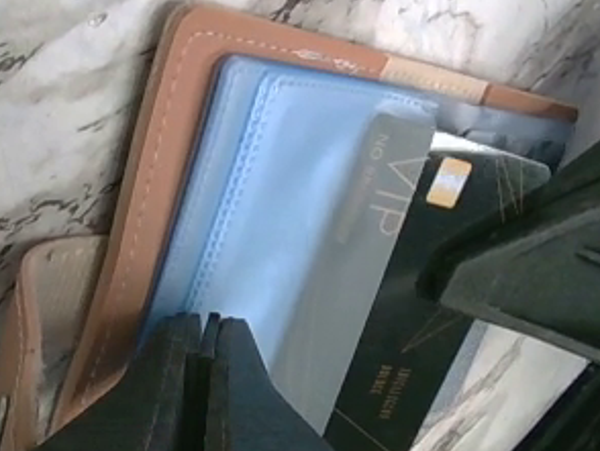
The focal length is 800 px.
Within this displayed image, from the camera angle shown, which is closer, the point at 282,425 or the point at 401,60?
the point at 282,425

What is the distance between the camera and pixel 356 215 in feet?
0.553

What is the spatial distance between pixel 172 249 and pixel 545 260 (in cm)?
9.6

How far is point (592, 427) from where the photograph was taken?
41.6 centimetres

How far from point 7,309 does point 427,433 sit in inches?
7.47

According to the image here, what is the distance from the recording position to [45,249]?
0.127 meters

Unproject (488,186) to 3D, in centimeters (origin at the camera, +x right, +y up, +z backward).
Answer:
(4.4, 0.9, -19.3)

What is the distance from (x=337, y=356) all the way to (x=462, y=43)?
8.0 cm

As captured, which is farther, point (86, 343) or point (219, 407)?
point (86, 343)

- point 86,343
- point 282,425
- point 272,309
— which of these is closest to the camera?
point 282,425

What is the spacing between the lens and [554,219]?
7.50 inches

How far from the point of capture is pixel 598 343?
0.671ft

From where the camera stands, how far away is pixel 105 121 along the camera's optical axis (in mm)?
126

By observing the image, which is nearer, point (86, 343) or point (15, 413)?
point (15, 413)

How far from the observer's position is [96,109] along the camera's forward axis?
0.124 metres

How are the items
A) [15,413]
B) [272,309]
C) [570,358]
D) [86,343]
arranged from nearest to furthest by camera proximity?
[15,413], [86,343], [272,309], [570,358]

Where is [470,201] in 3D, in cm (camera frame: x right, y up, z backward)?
(4.0, 0.6, -19.1)

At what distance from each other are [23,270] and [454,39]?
116mm

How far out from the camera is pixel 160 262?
14.1 cm

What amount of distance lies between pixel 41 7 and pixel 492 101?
12.5cm

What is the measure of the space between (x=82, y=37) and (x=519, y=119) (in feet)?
0.431

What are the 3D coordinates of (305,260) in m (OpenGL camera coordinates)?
(0.001, -0.007, -0.163)

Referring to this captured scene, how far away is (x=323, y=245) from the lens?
166 mm
